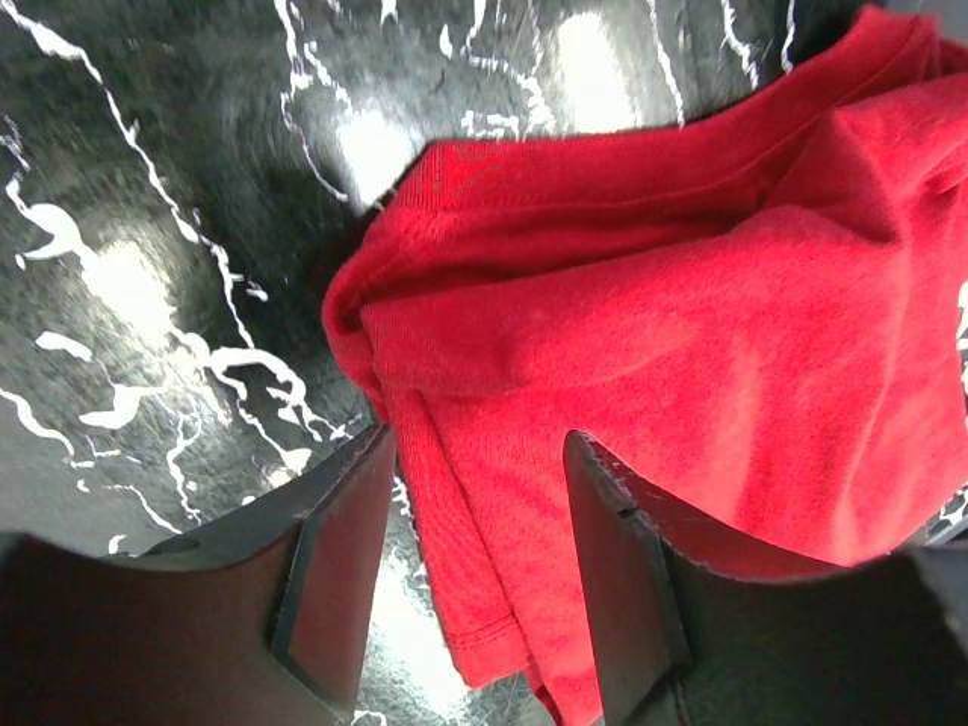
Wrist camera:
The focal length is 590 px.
the red cloth at (720, 295) forward offset from fingertips along the gripper's axis:
41 millimeters
end effector lateral offset to the red cloth at (720, 295):
67 millimeters to the right
